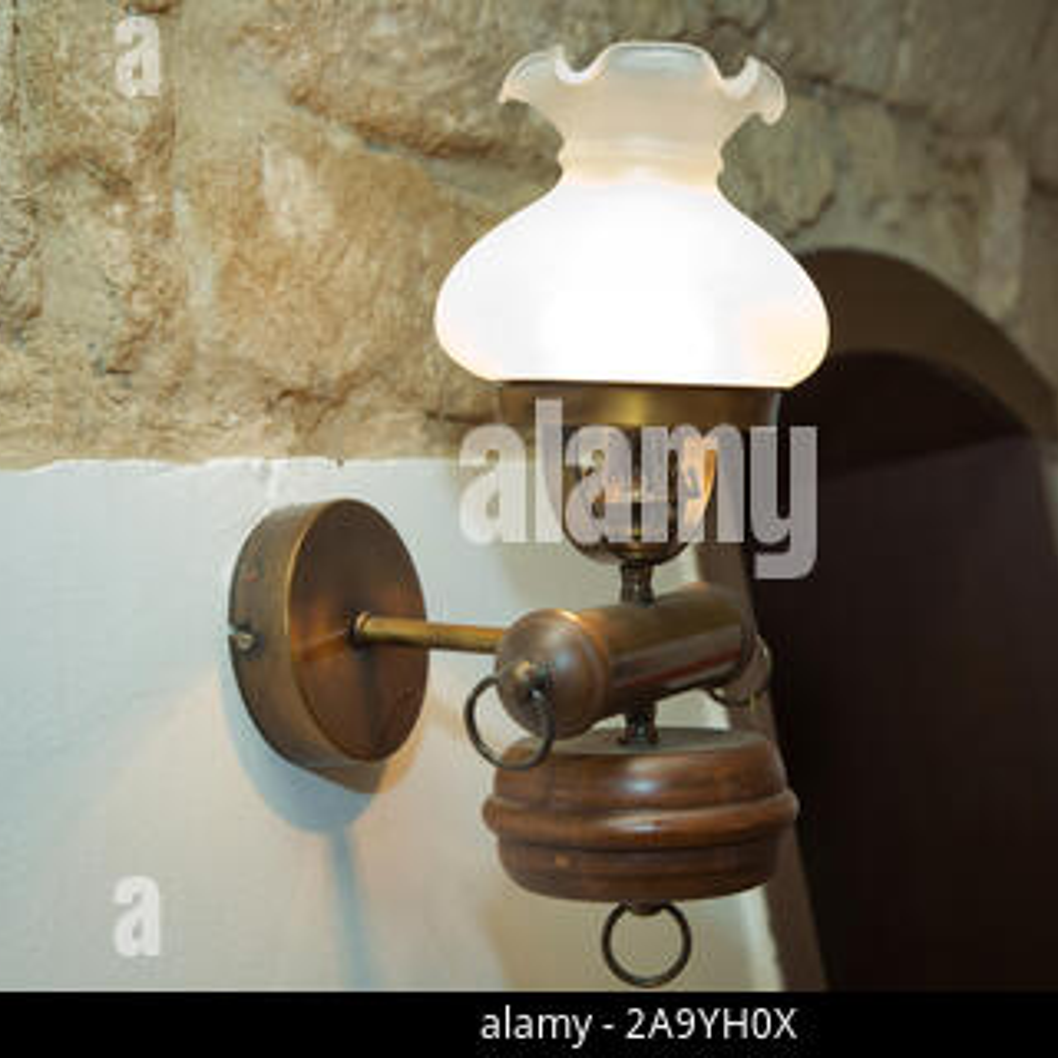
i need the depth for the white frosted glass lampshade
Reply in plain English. Seen from the camera, the white frosted glass lampshade lies at a depth of 33.2 inches.
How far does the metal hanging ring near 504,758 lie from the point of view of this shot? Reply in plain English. Looking through the camera, the metal hanging ring near 504,758 is about 34.0 inches away.
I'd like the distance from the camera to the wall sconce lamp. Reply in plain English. The distance from the camera to the wall sconce lamp comes out to 33.2 inches.
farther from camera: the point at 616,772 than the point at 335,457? No.
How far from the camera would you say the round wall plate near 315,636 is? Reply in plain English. Along the camera's viewing axis, the round wall plate near 315,636 is 36.3 inches out.
